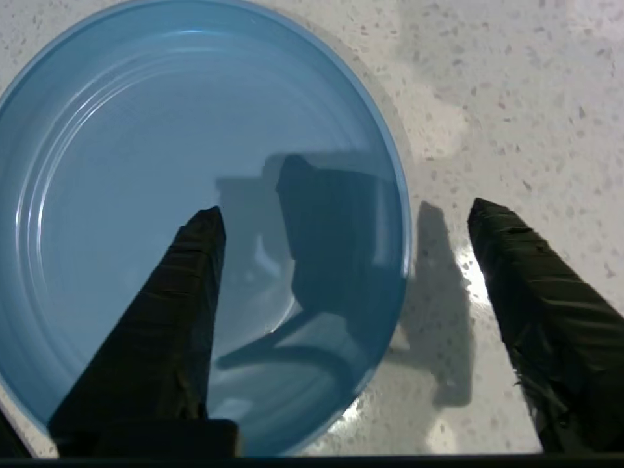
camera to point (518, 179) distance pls approximately 17.4 cm
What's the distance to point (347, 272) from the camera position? approximately 17.9 cm
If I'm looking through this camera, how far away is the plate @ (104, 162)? approximately 20.3 cm
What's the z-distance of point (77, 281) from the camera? approximately 20.5 cm
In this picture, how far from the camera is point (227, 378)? approximately 19.2 cm
